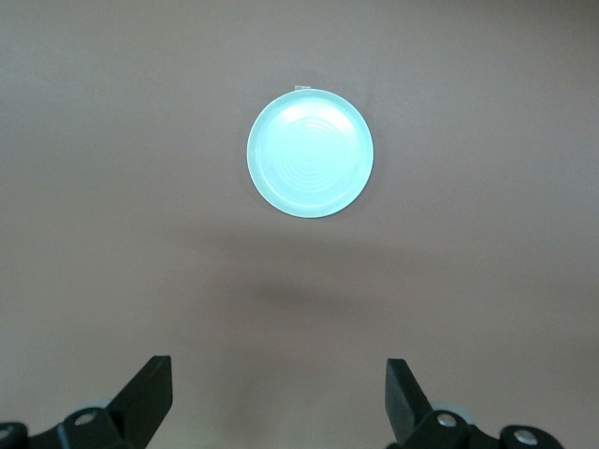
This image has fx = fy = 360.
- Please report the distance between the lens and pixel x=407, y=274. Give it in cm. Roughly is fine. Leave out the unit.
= 56
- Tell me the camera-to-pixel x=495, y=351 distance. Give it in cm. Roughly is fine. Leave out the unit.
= 58
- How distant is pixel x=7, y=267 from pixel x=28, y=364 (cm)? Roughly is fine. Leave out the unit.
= 18
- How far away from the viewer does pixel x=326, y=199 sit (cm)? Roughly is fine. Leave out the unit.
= 55
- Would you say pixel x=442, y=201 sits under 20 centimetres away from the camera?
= nope
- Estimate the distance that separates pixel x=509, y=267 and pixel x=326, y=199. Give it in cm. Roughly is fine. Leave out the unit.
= 30
